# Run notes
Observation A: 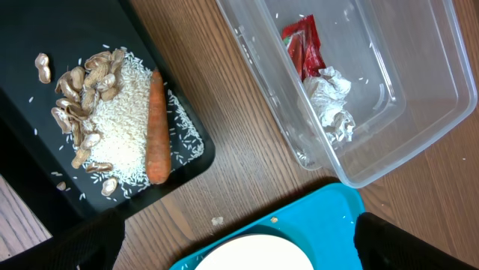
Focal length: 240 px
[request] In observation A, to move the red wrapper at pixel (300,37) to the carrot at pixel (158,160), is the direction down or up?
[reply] down
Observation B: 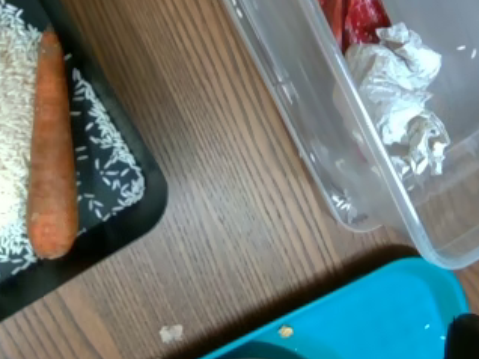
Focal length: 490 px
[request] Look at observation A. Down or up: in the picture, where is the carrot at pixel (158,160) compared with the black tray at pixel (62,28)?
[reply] down
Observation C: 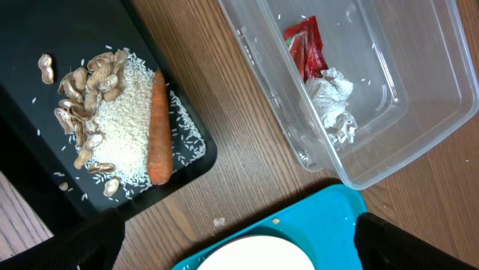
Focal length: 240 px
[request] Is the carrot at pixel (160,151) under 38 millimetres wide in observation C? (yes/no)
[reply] yes
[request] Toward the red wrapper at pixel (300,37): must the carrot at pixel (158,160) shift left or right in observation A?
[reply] right
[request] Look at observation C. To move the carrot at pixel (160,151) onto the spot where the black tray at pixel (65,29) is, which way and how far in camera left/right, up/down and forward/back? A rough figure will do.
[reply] 98 millimetres to the left / 129 millimetres up / 11 millimetres back
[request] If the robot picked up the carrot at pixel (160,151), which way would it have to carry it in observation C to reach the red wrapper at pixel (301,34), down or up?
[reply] up
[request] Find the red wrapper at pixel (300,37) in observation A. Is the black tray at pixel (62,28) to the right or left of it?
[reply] left
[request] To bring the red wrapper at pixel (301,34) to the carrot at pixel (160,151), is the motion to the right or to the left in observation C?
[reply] left
